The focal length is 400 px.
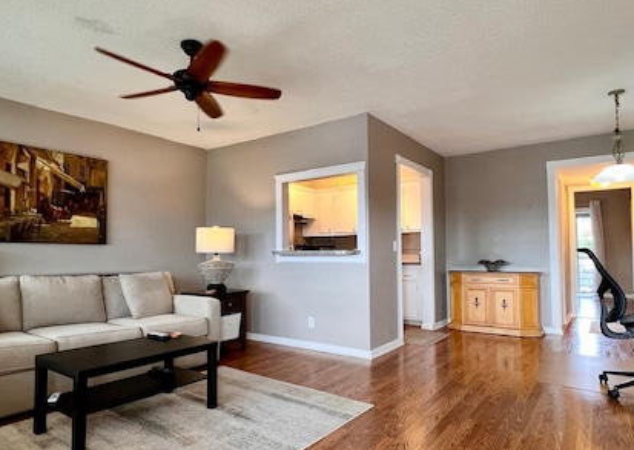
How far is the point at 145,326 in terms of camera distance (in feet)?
10.8

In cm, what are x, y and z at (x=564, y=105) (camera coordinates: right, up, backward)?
(239, 113, -398)

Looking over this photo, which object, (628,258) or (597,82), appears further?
(628,258)

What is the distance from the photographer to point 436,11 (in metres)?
2.50

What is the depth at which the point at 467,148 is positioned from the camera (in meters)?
5.58

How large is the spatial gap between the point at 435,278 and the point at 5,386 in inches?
184

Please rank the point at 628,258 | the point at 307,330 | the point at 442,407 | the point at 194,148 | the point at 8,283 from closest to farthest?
1. the point at 442,407
2. the point at 8,283
3. the point at 307,330
4. the point at 194,148
5. the point at 628,258

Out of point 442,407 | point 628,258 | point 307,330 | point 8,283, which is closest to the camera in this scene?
point 442,407

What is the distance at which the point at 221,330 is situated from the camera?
399cm

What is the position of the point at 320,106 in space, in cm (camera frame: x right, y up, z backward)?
(3, 110, -396)

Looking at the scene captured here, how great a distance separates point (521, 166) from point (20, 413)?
5.91 metres

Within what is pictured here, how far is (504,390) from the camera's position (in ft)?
9.43

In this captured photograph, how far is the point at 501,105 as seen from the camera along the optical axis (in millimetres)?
3983

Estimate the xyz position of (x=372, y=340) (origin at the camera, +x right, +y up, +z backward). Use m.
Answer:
(0.55, -1.17, -3.87)

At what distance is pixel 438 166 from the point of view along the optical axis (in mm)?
5832

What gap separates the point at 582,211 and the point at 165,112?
9.03 meters

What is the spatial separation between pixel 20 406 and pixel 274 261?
2.71m

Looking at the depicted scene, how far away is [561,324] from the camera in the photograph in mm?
5023

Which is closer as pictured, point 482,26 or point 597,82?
point 482,26

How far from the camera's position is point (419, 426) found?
2292 mm

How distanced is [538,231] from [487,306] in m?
1.19

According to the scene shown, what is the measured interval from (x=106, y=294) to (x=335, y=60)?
290 cm

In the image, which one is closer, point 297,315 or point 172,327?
point 172,327
